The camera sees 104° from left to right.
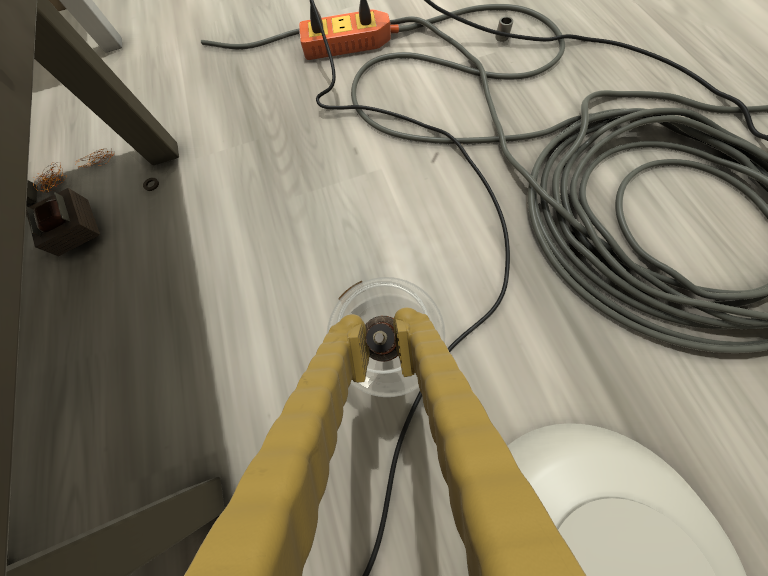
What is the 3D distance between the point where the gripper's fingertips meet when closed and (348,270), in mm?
196

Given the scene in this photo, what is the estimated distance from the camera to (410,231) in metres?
0.424

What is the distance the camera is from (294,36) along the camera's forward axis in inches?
22.84

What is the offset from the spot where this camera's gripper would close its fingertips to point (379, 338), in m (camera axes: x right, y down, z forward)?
(-0.001, -0.004, -0.024)

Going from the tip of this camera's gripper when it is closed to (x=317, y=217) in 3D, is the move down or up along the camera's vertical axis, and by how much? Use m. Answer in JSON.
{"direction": "up", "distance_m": 0.143}

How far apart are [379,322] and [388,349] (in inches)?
1.23

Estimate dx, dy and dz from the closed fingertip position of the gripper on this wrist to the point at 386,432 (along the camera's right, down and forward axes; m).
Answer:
(0.005, 0.125, 0.110)

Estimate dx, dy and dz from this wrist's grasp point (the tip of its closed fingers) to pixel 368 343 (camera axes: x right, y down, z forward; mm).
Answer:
(-9, 1, -12)

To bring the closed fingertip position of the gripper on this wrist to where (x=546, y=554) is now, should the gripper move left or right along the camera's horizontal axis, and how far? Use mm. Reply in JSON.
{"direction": "right", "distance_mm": 33}

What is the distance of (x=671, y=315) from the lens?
355 millimetres

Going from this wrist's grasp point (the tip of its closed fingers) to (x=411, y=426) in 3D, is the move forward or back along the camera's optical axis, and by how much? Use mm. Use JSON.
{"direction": "forward", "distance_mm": 111}

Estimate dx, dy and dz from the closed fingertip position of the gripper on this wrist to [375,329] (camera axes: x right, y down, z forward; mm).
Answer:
(-4, -9, -11)

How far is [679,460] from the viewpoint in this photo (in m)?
0.314

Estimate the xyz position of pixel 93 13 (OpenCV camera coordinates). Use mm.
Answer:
(-528, -499, 545)

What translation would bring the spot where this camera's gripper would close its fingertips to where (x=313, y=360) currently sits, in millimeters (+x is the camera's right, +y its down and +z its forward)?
(-37, 1, -63)

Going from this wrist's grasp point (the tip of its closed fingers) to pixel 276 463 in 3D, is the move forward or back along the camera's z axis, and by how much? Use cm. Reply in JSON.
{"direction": "back", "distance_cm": 13.9}

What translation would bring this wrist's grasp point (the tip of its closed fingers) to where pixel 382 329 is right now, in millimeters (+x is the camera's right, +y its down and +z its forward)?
(1, -9, -11)

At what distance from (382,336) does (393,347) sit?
0.123 ft

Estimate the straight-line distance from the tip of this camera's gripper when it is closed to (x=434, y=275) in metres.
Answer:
0.191
